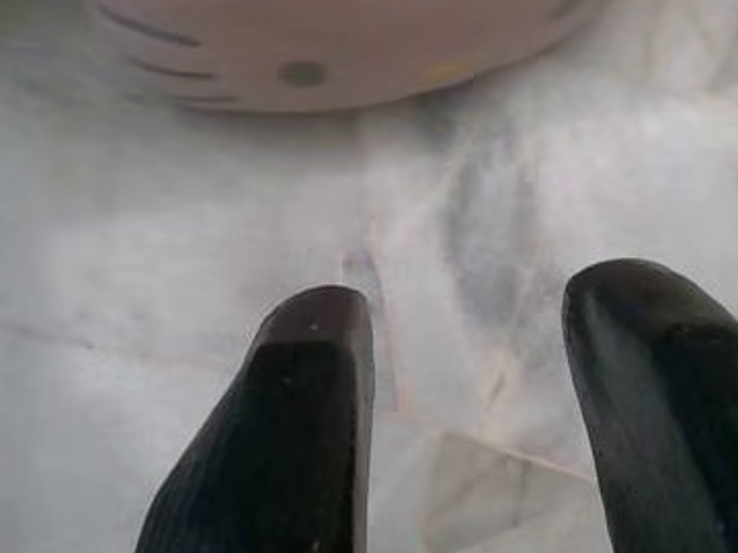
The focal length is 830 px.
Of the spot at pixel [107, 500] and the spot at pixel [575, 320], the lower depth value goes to the spot at pixel [575, 320].
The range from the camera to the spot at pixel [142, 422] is 26 in.
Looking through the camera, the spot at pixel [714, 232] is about 27 in away.
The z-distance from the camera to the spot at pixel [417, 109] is 27 in.
